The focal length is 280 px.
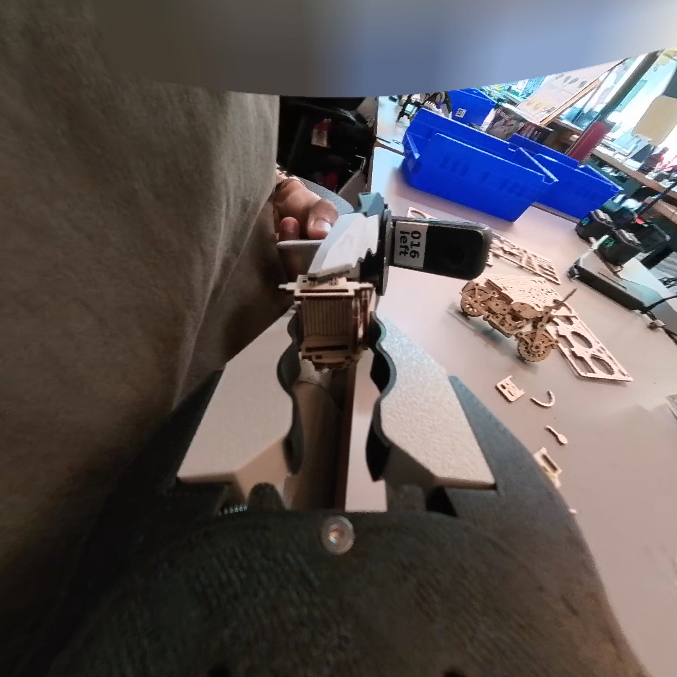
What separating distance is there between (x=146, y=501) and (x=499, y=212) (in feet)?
2.540

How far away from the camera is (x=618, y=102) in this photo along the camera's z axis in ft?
4.019

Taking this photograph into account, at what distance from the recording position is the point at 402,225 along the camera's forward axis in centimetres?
25.2

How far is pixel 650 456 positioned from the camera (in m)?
0.301

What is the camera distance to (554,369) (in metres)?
0.350

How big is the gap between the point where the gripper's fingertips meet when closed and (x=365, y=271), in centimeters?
9.3

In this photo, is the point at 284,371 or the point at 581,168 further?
the point at 581,168

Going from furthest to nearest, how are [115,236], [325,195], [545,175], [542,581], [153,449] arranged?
[545,175]
[325,195]
[115,236]
[153,449]
[542,581]

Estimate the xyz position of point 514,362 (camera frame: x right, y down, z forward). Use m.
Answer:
(0.209, 0.029, 0.337)

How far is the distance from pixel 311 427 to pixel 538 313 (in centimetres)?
29.6

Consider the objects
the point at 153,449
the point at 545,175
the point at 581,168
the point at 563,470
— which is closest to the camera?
the point at 153,449

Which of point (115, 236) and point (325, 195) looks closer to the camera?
point (115, 236)

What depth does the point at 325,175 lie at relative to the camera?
42.48 inches

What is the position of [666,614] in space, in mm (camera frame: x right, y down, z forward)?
(236, 198, 204)

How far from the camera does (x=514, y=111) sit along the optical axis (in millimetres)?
958

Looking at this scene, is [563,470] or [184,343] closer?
[184,343]

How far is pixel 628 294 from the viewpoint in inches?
20.56

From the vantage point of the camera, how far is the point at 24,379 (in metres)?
0.081

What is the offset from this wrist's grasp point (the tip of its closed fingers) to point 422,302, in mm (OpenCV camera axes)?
(107, -31, 206)

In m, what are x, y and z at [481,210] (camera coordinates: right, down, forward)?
(0.321, -0.288, 0.639)

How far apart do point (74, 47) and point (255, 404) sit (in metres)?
0.095

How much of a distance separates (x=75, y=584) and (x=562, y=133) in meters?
1.957

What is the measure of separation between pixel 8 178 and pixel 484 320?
0.408 metres

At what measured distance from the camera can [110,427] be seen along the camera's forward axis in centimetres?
11.0

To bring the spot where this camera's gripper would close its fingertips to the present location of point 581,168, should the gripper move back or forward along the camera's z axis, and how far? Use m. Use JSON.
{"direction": "forward", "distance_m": 0.773}

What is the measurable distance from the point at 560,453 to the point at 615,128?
166.43 inches

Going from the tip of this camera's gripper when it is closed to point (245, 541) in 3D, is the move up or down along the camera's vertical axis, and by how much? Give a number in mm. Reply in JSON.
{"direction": "down", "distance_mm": 49}
